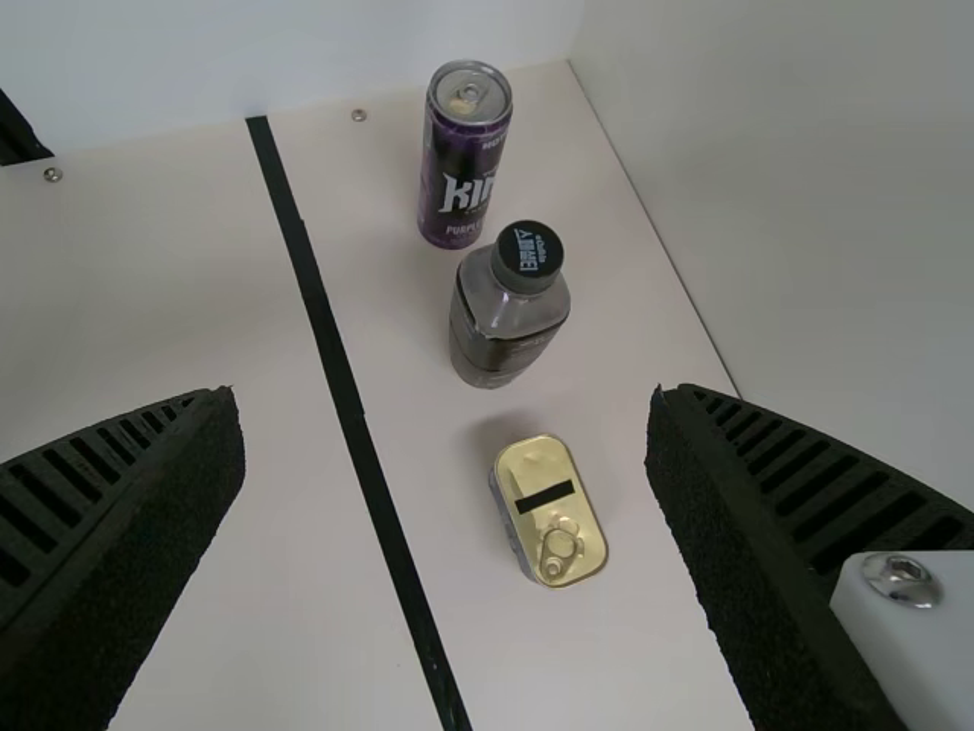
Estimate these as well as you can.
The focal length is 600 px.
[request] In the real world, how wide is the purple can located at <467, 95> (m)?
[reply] 0.053 m
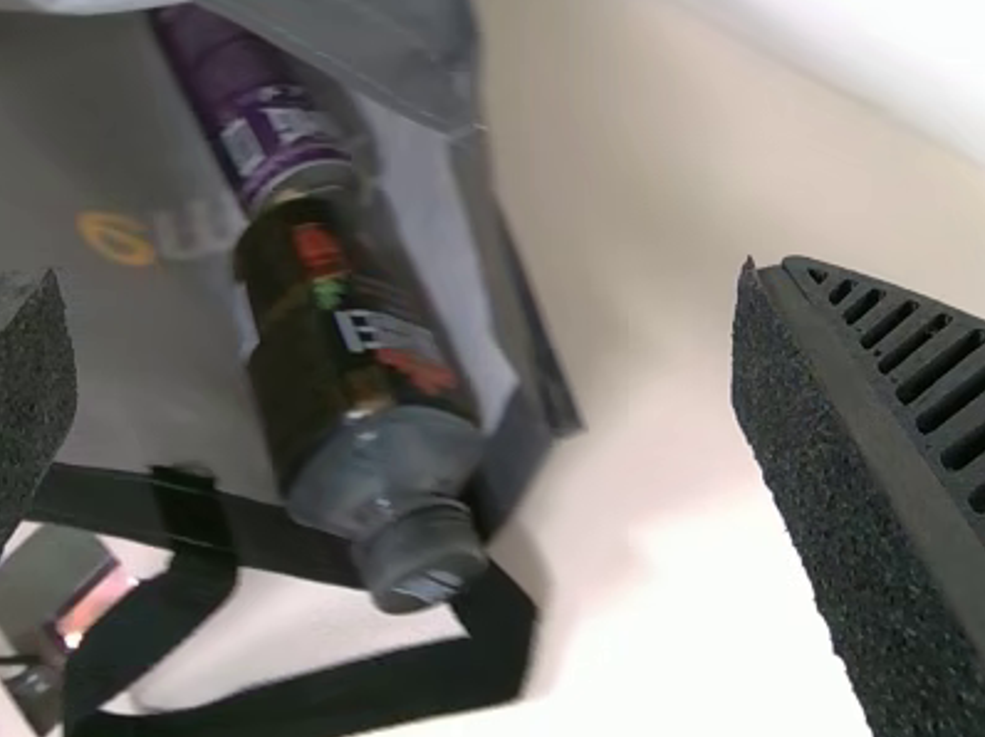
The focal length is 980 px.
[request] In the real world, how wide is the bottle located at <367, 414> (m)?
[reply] 0.071 m
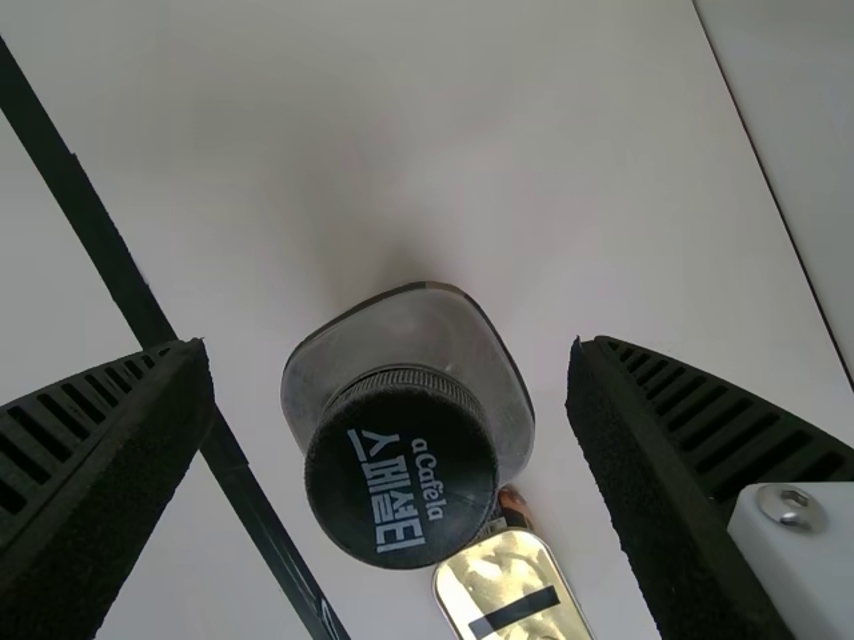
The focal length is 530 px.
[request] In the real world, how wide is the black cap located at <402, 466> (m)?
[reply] 0.038 m
